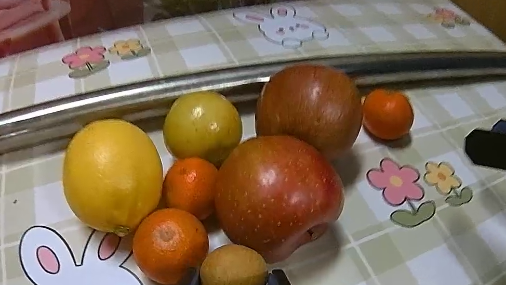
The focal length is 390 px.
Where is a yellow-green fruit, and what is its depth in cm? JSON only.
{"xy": [203, 128], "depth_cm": 22.6}
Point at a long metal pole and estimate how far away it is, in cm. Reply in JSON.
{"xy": [135, 99], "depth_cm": 25.7}
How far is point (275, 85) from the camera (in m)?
0.227
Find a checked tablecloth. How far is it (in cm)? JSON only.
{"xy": [473, 250], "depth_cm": 22.0}
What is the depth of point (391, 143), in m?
0.276
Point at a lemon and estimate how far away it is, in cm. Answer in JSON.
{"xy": [112, 177], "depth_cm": 19.2}
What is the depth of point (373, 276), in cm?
20.8
